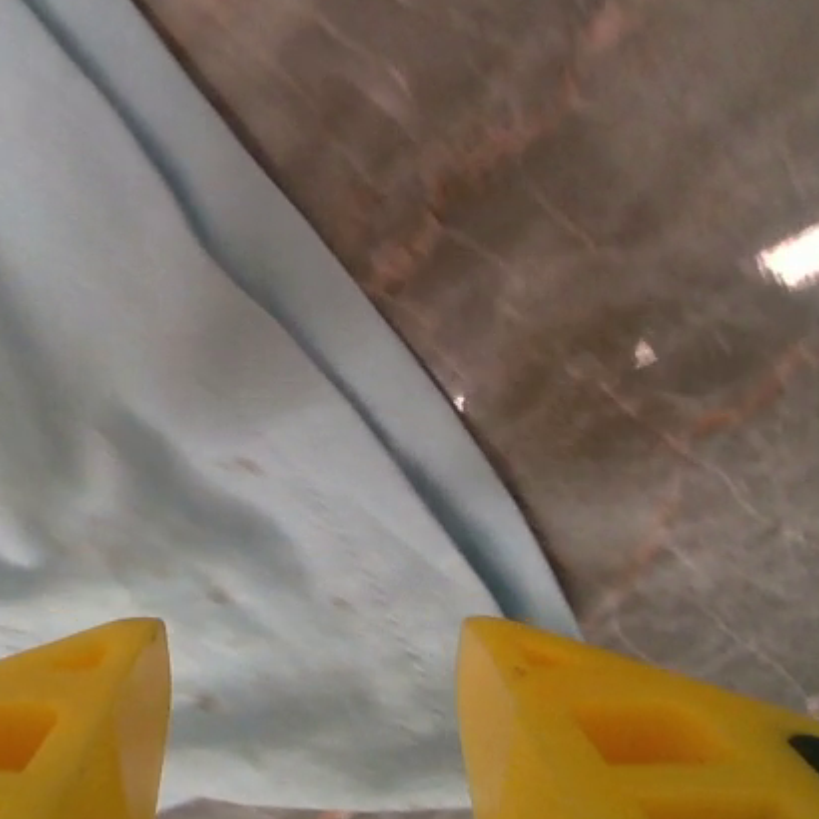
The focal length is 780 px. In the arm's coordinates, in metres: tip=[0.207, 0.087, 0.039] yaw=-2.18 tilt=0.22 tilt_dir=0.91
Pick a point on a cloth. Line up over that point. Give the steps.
Cloth: at (24, 374)
Spot straight below the gripper: (352, 517)
Gap right in the picture ≈ -0.051 m
Gap up in the picture ≈ 0.018 m
Picture right, in the arm's axes = (cos(yaw), sin(yaw)) = (cos(-2.18), sin(-2.18)) = (-0.572, -0.820)
Picture up, in the arm's axes = (-sin(yaw), cos(yaw)) = (0.820, -0.572)
Move = gap right × picture right + gap up × picture up = -0.051 × (-0.572, -0.820) + 0.018 × (0.820, -0.572) = (0.044, 0.032) m
New position = tip + move = (0.207, 0.087) + (0.044, 0.032) = (0.251, 0.119) m
Distance to move = √(0.044² + 0.032²) = 0.054 m
Lined up to begin with (within 0.02 m)? 0.054 ≥ 0.02, so no
